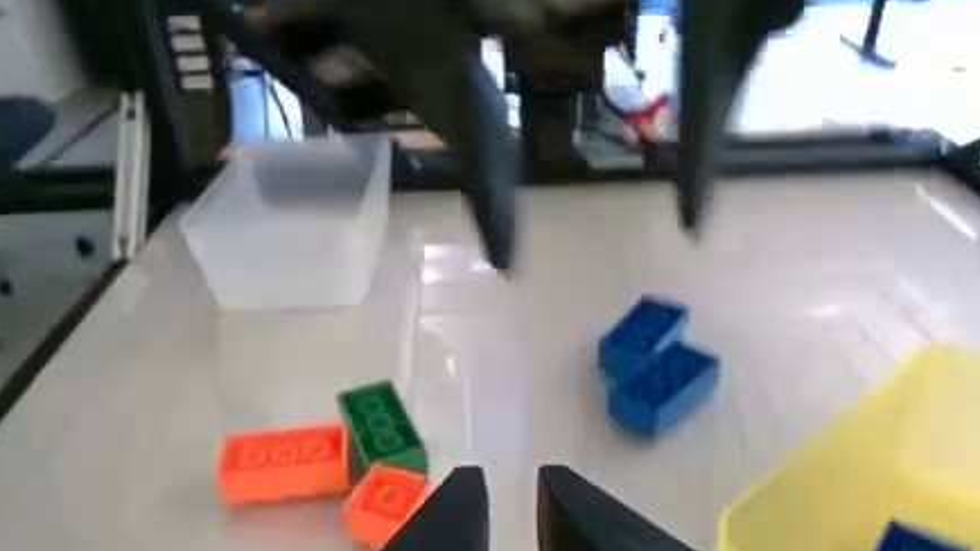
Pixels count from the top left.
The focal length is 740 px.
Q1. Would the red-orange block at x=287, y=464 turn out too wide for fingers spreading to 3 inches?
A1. no

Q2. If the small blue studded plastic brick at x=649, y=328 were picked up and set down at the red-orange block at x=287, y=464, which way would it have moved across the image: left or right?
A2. left

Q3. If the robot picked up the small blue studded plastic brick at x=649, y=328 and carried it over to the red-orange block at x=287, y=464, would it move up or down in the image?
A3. down

